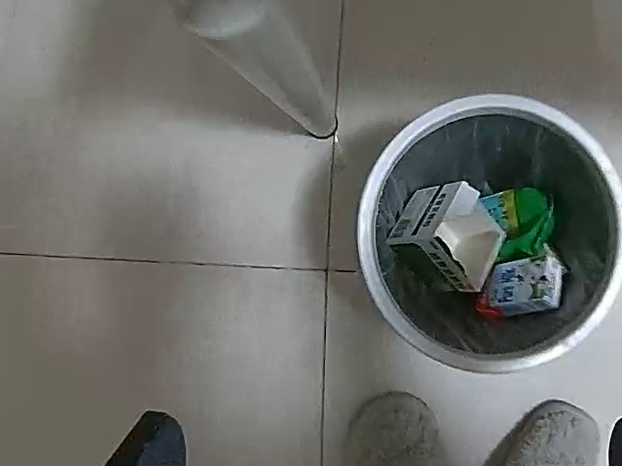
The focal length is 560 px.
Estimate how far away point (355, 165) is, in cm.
74.3
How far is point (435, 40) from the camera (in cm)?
74.5
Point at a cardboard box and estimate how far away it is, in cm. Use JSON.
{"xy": [446, 238], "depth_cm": 53.7}
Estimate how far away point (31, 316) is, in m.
0.734
